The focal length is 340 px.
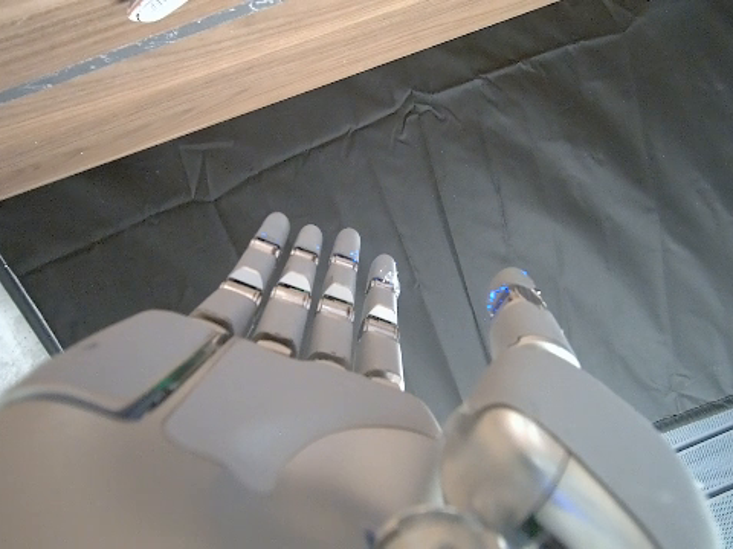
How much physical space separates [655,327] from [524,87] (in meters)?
0.535

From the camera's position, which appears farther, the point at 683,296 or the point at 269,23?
the point at 683,296

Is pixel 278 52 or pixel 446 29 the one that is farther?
pixel 446 29

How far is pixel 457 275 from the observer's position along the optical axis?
666 millimetres

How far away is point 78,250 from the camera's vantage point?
0.603 m

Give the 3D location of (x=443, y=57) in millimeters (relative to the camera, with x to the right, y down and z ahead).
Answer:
(132, -344, 596)

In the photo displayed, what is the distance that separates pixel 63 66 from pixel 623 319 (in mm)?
938

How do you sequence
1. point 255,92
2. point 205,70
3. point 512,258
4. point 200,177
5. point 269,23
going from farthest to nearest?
point 512,258 → point 200,177 → point 255,92 → point 205,70 → point 269,23

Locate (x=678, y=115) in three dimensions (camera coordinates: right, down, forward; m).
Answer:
(0.576, -0.271, 0.644)

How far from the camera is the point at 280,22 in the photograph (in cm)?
36.6

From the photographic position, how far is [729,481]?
3.780 feet

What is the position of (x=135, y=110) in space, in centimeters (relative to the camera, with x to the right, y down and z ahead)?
(-29.2, -19.0, 43.0)

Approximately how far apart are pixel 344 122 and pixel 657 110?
0.575 m

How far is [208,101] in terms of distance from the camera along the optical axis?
1.580 feet

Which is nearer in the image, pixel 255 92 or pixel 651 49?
pixel 255 92

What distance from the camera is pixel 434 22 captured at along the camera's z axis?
504 mm

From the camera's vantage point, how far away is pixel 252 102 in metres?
0.547

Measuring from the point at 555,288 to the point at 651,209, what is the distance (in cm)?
22.6

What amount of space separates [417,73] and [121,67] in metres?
0.439

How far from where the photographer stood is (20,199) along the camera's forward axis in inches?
22.84

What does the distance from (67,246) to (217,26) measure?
503 mm

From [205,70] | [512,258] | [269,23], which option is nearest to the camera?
[269,23]

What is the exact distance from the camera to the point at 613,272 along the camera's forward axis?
2.259 feet
